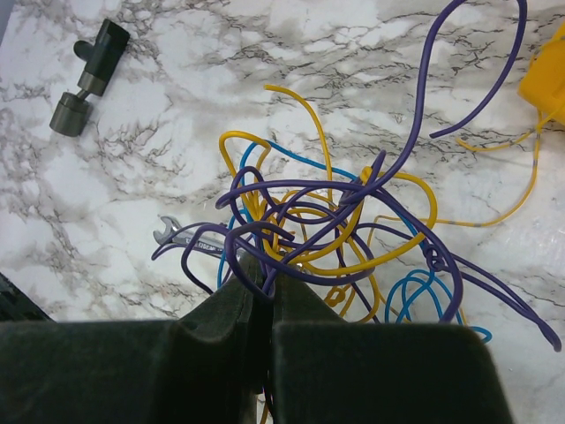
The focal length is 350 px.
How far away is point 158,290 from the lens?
0.298 meters

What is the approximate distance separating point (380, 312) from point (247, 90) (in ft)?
0.648

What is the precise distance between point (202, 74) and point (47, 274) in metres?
0.277

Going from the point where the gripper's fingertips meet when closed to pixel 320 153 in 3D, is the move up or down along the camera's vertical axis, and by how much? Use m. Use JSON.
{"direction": "up", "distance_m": 0.062}

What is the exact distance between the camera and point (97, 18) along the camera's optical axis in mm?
403

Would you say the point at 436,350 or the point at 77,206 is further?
the point at 77,206

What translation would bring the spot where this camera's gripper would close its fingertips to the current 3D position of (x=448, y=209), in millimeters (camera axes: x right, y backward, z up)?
(101, -53, 22)

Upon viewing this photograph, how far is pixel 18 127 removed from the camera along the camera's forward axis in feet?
1.493

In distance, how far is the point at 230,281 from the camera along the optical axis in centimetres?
10.6

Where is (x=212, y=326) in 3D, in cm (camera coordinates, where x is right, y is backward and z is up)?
(-1.5, -7.2, -2.3)

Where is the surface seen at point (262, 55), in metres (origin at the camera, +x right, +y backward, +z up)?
(-0.018, -0.281, 0.129)

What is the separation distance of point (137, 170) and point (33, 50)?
29.9 centimetres

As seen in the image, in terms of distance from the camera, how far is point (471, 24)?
0.210 m

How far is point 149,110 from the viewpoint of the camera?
336 millimetres

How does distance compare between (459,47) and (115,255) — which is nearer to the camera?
(459,47)

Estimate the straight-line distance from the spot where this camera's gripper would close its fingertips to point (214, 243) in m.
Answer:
0.135

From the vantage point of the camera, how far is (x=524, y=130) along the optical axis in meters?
0.189

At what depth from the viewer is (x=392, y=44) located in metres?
0.231

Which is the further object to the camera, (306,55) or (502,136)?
(306,55)

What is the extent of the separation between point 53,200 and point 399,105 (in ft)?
1.256

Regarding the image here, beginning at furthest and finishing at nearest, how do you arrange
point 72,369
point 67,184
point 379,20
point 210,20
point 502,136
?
point 67,184
point 210,20
point 379,20
point 502,136
point 72,369

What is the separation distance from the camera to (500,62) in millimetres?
199

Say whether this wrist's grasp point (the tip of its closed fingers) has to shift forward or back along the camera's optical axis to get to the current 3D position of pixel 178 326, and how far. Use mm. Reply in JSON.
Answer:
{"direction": "back", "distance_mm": 112}

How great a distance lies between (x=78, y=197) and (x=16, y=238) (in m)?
0.125

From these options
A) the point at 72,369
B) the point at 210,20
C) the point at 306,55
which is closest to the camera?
the point at 72,369

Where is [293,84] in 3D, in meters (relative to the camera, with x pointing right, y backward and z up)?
(0.007, -0.263, 0.099)

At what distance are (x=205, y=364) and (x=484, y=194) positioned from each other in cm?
19.5
